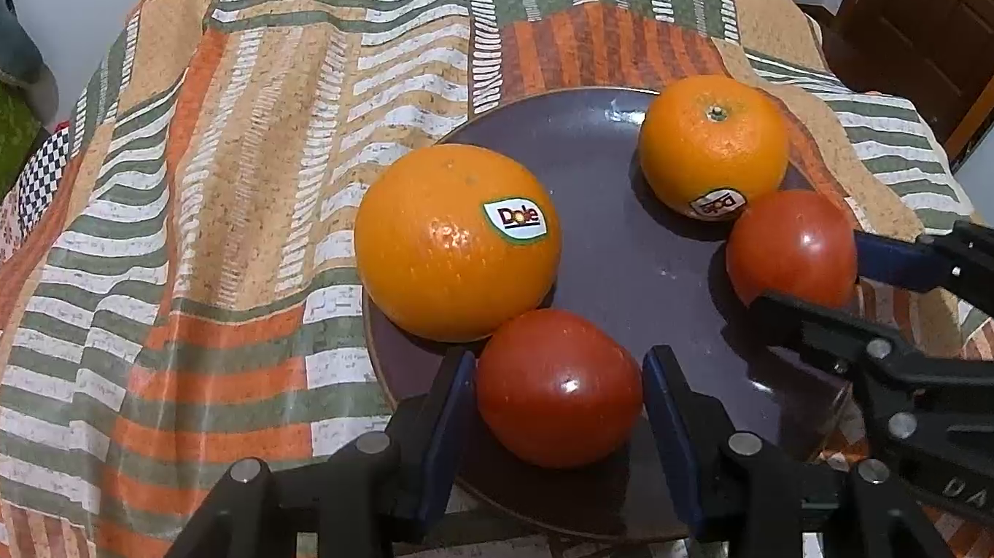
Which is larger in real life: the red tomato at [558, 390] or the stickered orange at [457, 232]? The stickered orange.
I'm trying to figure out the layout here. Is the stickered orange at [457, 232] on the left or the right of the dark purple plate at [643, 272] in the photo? Left.
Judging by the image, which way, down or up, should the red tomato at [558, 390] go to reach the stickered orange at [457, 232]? Up.
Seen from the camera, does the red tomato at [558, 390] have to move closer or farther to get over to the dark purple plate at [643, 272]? Farther.
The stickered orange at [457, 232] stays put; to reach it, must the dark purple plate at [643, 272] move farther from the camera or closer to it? Closer.
